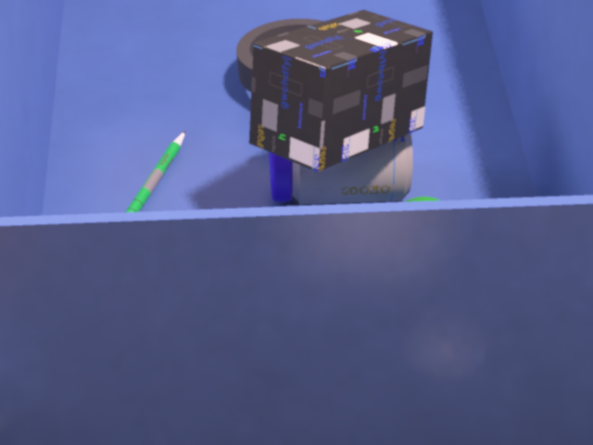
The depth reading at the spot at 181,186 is 1066 millimeters.
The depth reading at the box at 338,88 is 896 millimeters.
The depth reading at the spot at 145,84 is 1160 millimeters.
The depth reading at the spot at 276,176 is 1005 millimeters.
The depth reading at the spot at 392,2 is 1254 millimeters.
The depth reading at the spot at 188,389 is 823 millimeters.
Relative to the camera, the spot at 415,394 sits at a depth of 841 millimeters.
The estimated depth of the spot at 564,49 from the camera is 959 millimeters.
